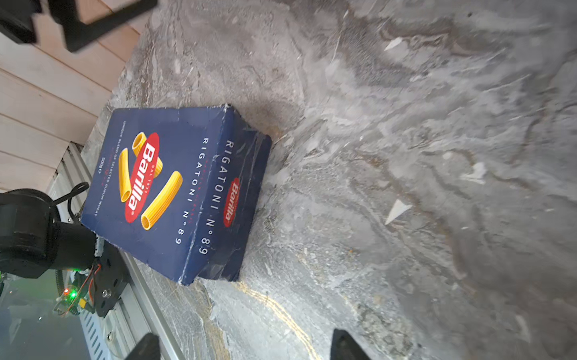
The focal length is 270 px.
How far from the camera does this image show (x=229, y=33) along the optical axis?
0.361 m

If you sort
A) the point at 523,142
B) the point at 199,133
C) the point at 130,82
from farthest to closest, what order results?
the point at 130,82 > the point at 199,133 > the point at 523,142

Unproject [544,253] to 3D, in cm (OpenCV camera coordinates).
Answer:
(13.4, 3.8, 17.0)

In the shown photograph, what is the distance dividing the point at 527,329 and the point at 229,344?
0.201m

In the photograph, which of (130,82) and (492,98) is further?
(130,82)

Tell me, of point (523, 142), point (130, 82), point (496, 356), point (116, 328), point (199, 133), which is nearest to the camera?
point (496, 356)

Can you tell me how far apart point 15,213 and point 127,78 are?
313 mm

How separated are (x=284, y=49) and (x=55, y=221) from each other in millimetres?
357

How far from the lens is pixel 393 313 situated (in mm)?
188

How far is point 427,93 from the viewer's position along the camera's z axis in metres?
0.222

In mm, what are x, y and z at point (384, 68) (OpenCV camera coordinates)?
(76, -86, 243)

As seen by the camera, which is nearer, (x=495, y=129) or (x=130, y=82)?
(x=495, y=129)

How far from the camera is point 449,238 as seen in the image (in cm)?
18.9

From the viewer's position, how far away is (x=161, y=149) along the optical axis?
245mm

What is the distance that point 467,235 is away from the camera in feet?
0.608

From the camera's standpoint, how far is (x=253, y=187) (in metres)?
0.251

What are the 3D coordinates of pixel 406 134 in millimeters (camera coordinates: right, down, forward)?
(84, -31, 220)

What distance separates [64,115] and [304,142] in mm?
571

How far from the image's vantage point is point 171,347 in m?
0.258

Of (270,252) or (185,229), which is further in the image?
(270,252)

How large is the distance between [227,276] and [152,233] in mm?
76

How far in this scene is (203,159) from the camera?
0.698ft

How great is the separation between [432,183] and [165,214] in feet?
0.669
